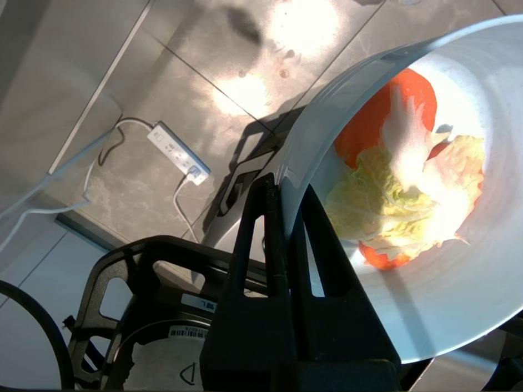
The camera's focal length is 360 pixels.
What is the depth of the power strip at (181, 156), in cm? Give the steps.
Real size ≈ 21.1 cm
Opposite edges: (153, 128), (205, 179)
Apparent size = √((205 − 153)² + (179 − 128)²) = 73 px
Distance = focal length × real size ÷ apparent size = 360 × 21.1 ÷ 73 = 104.1 cm
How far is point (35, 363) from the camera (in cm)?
80.0
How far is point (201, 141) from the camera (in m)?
1.058
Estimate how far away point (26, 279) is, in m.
0.943
